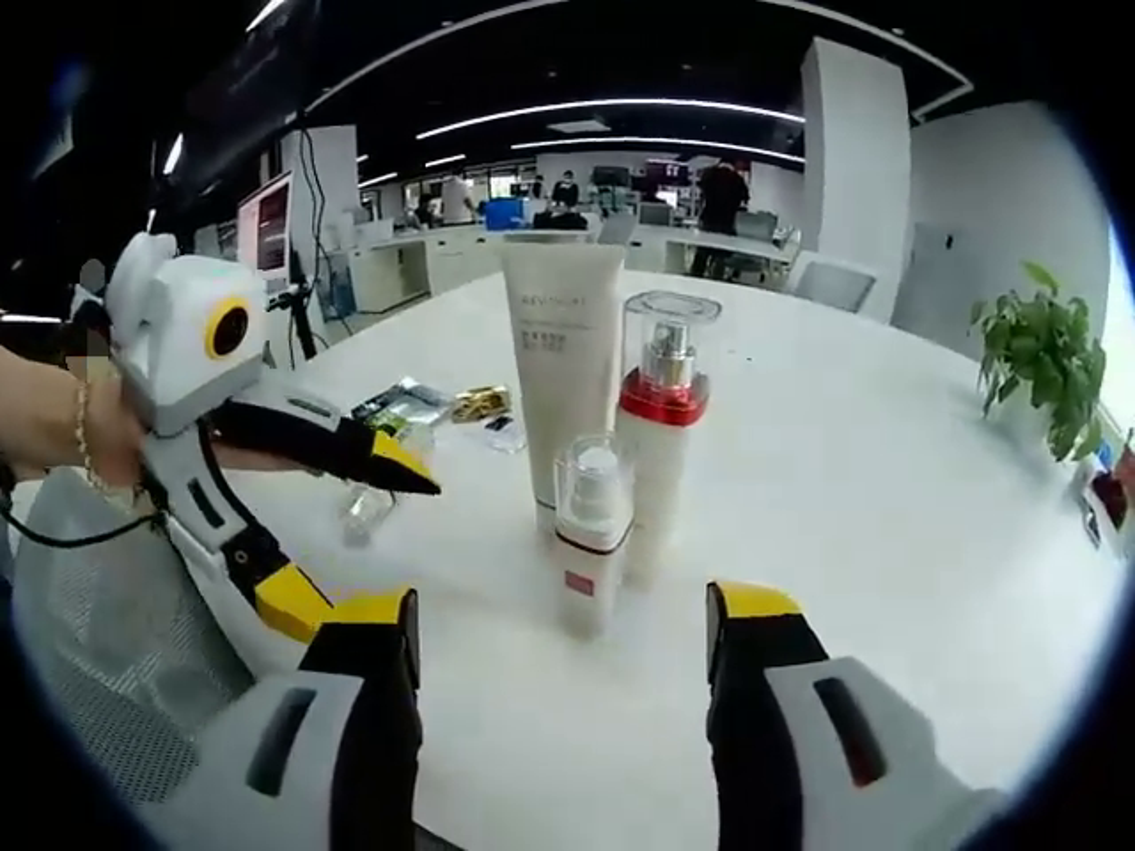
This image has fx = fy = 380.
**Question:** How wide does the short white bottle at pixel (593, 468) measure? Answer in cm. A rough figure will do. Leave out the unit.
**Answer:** 3

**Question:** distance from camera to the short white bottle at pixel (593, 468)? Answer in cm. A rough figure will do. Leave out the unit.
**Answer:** 14

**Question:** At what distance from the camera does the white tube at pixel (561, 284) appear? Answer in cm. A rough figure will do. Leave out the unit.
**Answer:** 16

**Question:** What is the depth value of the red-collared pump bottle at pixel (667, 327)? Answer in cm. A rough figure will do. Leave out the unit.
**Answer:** 15

